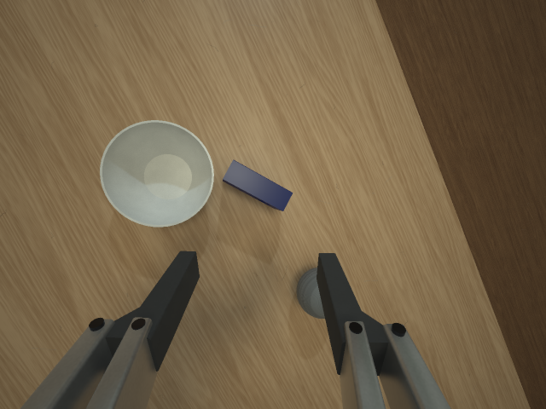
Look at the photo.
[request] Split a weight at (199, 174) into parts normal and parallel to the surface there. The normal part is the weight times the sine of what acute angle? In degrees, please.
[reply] 37
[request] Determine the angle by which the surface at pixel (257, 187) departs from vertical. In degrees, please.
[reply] 90
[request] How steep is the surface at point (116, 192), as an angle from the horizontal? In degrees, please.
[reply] 65
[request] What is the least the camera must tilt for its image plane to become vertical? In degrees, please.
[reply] 78
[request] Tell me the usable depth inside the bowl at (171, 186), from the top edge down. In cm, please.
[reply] 4
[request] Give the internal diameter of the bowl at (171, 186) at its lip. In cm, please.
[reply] 10
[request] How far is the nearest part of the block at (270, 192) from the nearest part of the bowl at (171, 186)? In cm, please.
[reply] 1
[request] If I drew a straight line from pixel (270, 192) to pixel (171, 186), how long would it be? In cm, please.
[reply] 11
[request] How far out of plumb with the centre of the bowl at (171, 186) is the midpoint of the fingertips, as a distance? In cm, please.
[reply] 10
